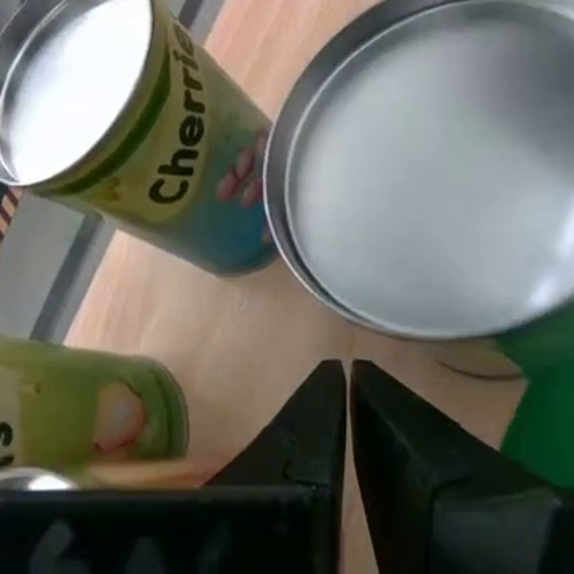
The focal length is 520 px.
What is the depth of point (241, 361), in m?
0.204
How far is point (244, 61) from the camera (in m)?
0.234
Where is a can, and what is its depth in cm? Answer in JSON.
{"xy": [120, 128], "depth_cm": 12.2}
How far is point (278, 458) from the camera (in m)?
0.065
